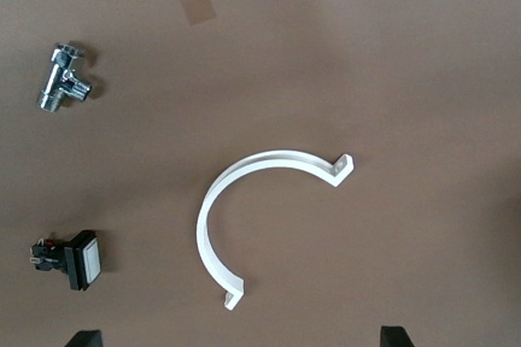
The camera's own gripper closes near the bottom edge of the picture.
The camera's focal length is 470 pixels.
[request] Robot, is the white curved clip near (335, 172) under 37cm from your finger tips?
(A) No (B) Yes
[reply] (B) Yes
